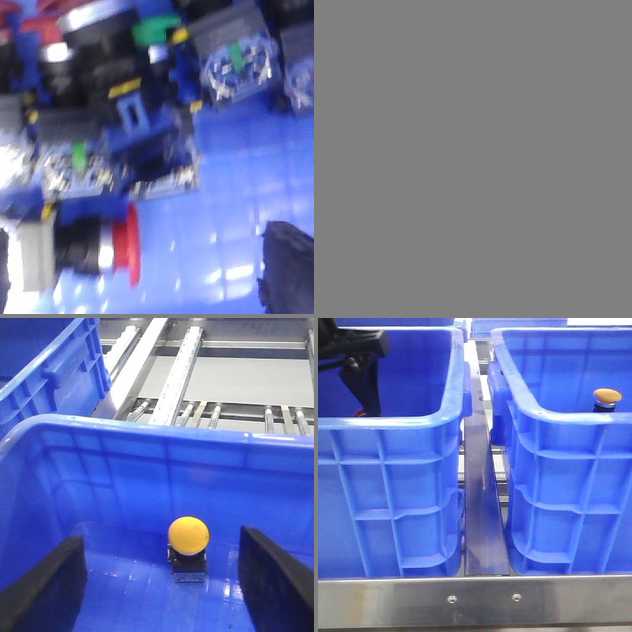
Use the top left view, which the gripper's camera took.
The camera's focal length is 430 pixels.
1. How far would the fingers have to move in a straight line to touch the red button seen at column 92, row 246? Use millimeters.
Close to 72 mm.
